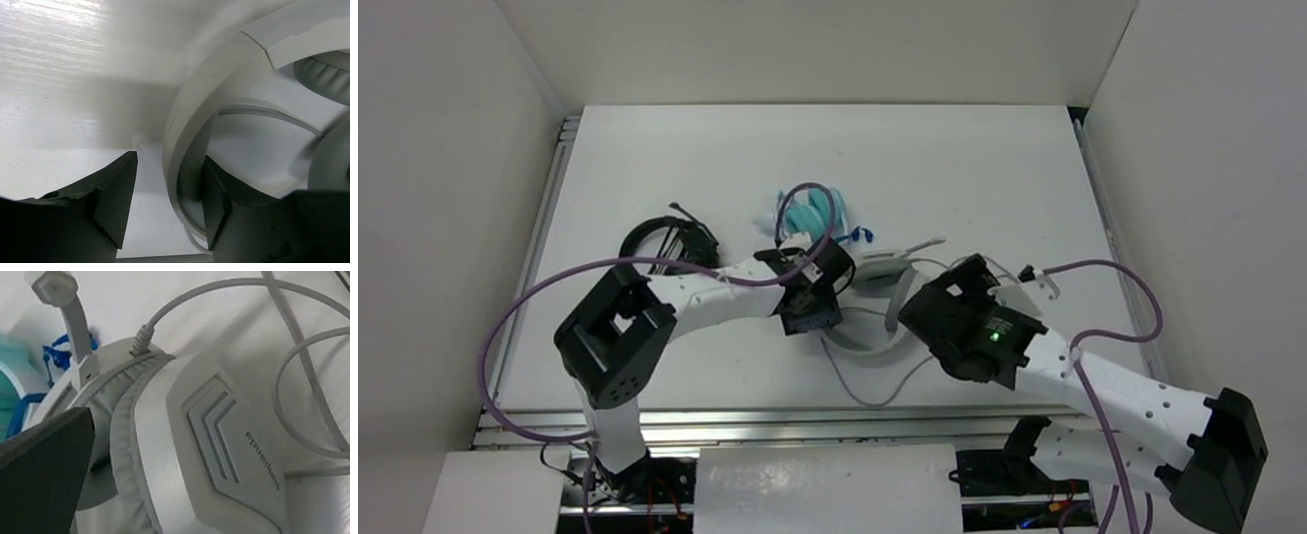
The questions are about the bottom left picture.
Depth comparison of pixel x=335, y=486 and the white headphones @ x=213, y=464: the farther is pixel x=335, y=486.
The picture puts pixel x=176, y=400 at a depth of 22.4 centimeters.
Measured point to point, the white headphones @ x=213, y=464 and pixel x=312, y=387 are 9.8 centimeters apart.
